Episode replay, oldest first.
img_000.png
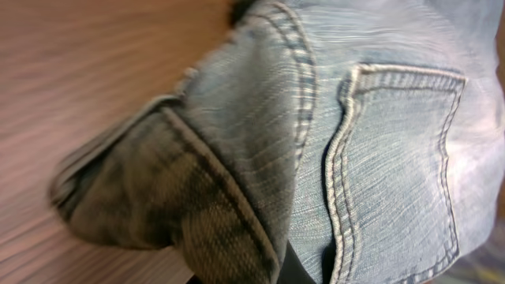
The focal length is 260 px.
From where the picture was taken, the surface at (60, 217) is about 189 mm away.
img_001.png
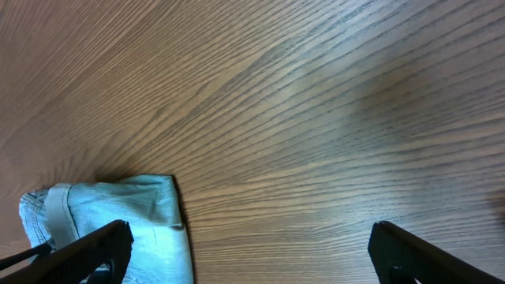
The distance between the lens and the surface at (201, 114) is 296 mm.
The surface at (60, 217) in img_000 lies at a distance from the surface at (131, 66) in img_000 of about 135 mm.
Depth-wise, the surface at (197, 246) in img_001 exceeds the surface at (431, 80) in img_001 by 175 mm.
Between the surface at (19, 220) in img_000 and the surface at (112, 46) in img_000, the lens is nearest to the surface at (19, 220) in img_000.
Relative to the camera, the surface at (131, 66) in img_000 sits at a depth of 230 mm.
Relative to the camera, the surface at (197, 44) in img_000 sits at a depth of 267 mm.
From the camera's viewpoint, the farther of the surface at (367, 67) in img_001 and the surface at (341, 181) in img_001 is the surface at (341, 181) in img_001.
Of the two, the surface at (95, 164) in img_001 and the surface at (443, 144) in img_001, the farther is the surface at (95, 164) in img_001.
